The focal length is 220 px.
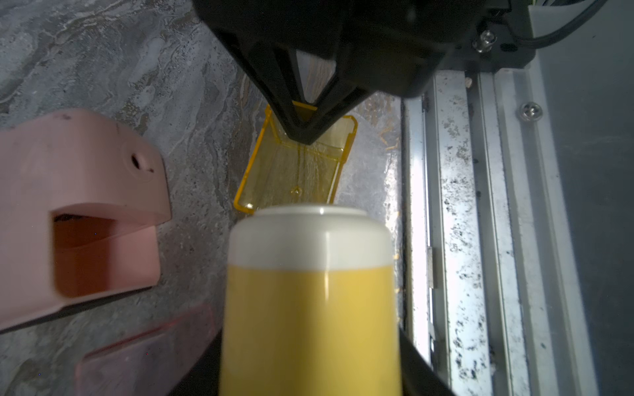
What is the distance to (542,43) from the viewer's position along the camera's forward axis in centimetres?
13.7

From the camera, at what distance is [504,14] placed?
150 mm

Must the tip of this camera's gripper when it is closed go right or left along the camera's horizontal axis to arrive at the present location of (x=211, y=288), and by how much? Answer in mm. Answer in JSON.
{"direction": "left", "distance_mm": 55}

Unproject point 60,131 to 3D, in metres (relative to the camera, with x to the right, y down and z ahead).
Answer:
(-0.096, -0.020, 0.085)

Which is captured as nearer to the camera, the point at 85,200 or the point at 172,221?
the point at 85,200

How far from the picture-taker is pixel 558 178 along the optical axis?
0.131m

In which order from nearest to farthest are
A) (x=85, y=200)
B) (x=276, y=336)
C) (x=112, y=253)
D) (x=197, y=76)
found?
(x=276, y=336) < (x=85, y=200) < (x=112, y=253) < (x=197, y=76)

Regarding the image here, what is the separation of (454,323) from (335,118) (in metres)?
0.116

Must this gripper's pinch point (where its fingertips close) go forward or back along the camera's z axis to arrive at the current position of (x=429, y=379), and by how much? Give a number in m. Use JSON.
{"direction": "back", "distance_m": 0.039}

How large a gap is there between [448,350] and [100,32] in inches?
11.60

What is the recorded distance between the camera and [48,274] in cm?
7.4

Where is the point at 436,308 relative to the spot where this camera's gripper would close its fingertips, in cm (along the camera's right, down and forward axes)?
(6.6, 1.0, 2.2)

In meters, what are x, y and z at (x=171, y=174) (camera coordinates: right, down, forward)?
(-0.087, -0.007, 0.137)

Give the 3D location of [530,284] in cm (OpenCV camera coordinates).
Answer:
(11.8, 4.9, 11.9)

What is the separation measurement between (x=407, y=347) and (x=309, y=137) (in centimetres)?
9.1

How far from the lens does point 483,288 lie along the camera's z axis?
0.392 feet

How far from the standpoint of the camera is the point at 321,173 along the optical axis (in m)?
0.134

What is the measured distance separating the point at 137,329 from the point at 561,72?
29.7cm

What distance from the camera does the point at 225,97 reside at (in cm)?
14.8

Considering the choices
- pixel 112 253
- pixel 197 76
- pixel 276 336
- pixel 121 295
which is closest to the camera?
pixel 276 336

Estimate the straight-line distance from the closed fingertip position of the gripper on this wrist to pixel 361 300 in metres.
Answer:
0.049

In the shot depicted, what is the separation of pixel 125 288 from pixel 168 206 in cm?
4.2

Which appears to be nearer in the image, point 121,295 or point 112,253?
point 121,295

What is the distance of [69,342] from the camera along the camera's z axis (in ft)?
0.386

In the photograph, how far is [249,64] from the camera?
87 millimetres

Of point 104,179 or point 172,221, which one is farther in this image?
point 172,221

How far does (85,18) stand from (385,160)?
9.43 inches
